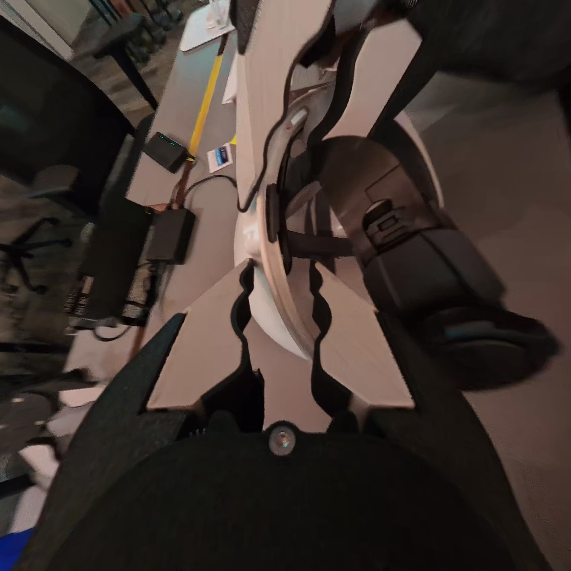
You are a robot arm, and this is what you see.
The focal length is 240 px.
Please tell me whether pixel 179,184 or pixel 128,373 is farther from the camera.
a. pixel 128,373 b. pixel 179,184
b
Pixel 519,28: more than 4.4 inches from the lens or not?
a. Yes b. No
a
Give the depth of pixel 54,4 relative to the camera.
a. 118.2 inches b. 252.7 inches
a
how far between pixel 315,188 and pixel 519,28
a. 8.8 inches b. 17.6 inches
a
